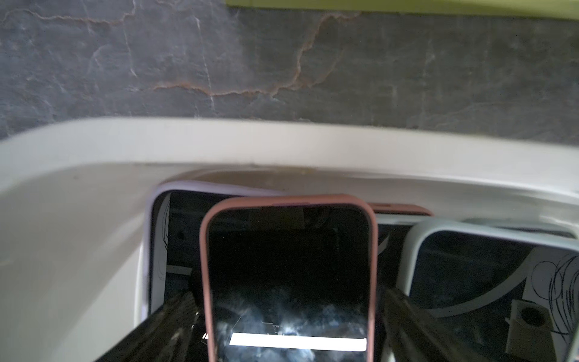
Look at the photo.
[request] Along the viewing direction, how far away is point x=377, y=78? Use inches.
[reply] About 4.6 inches.
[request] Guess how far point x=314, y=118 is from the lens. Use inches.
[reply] About 4.7 inches.
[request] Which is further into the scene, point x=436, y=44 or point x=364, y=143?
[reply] Point x=436, y=44.
